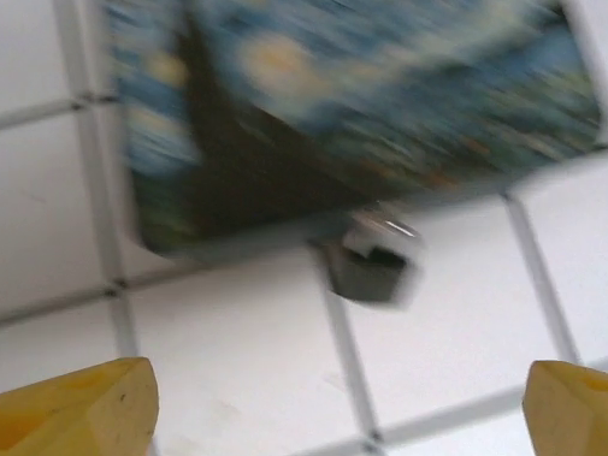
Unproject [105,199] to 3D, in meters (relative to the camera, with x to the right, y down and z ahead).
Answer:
(-0.099, -0.015, 0.244)

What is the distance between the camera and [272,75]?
16.8 cm

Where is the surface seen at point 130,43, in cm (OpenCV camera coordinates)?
(-6.2, -6.6, 17.2)

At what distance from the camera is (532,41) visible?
165 mm

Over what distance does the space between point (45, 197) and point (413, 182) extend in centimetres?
18.8

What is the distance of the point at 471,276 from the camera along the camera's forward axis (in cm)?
22.6

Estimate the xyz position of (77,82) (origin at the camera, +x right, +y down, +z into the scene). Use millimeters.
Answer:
(-119, -77, 255)

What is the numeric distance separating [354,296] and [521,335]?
0.08 metres

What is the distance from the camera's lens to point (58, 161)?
0.816ft

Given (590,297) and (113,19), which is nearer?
(113,19)

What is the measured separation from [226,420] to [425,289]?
0.11 meters

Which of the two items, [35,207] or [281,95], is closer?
[281,95]

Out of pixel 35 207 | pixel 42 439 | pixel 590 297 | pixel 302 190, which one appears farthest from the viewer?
pixel 35 207

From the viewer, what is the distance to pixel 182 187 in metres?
0.16

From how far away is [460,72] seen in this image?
0.16 m

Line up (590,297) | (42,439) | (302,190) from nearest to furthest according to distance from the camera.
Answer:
(42,439) < (302,190) < (590,297)

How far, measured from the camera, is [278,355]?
0.23 m

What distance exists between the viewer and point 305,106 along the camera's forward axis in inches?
6.51

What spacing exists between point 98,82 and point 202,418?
17.8 cm

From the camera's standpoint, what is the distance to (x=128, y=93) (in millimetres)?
169

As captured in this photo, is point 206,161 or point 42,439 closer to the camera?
point 42,439

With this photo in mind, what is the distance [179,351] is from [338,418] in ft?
0.26

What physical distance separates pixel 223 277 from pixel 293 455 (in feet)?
0.29
